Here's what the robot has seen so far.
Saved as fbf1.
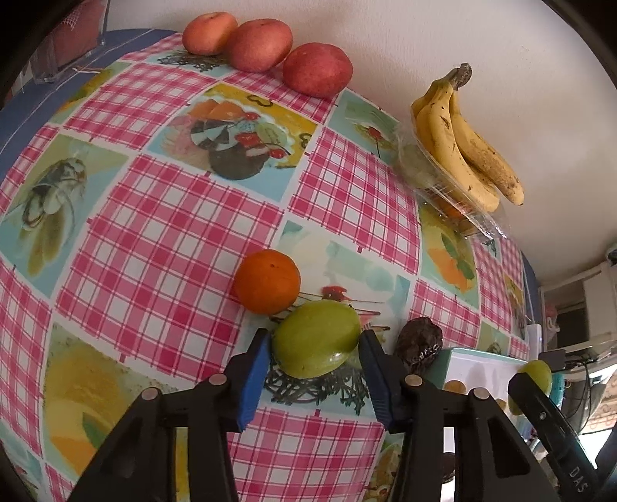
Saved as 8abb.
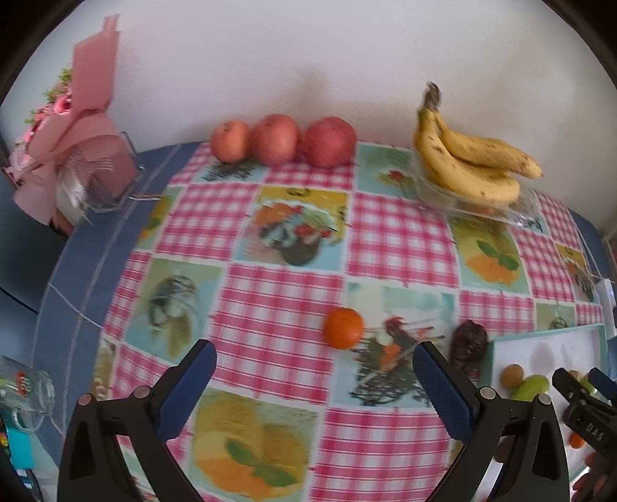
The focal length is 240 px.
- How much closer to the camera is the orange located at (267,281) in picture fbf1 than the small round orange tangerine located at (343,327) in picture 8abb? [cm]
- 6.9 cm
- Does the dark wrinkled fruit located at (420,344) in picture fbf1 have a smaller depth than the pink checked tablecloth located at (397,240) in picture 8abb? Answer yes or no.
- yes
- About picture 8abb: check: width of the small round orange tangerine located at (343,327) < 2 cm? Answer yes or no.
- no
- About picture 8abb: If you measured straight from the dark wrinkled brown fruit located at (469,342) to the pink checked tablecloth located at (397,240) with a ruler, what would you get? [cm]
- 13.2 cm
